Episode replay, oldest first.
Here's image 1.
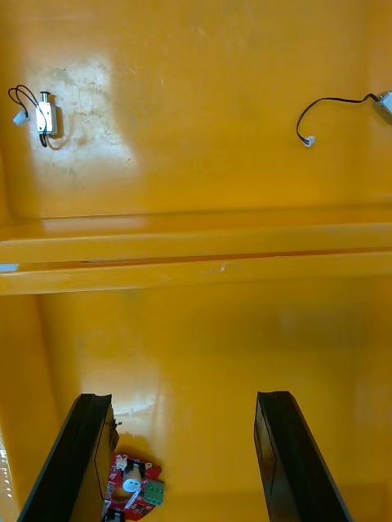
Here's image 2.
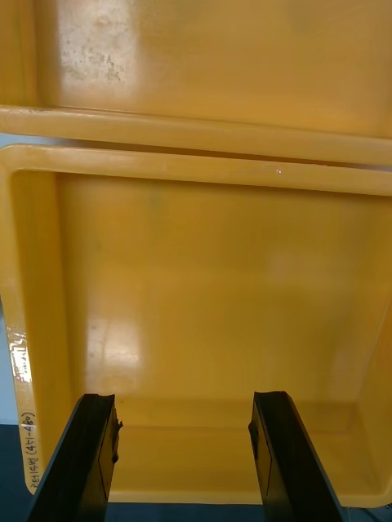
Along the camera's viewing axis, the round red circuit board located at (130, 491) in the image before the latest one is 27cm out.
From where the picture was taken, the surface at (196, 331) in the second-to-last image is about 27cm away.
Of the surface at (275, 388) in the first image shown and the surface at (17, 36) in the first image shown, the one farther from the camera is the surface at (275, 388) in the first image shown.
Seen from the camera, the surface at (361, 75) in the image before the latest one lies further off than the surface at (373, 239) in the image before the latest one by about 4cm.
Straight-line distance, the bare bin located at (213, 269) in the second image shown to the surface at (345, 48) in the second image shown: 19cm.
